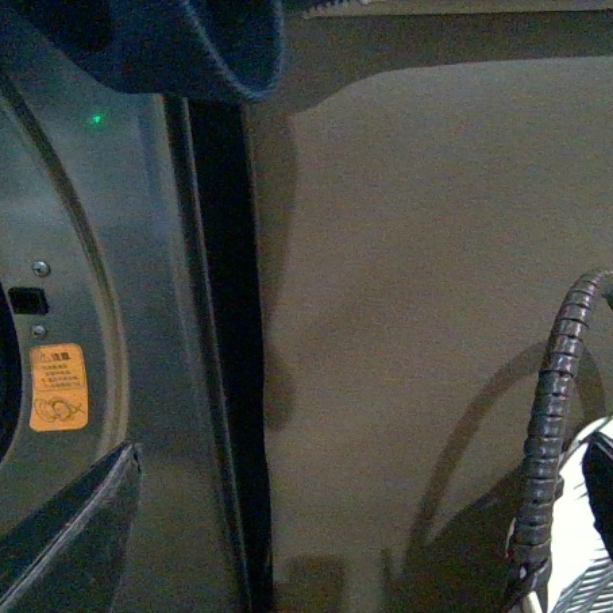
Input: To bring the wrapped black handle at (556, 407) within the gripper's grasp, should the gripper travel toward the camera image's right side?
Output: Yes.
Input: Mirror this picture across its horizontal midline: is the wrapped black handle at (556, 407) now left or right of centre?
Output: Right.
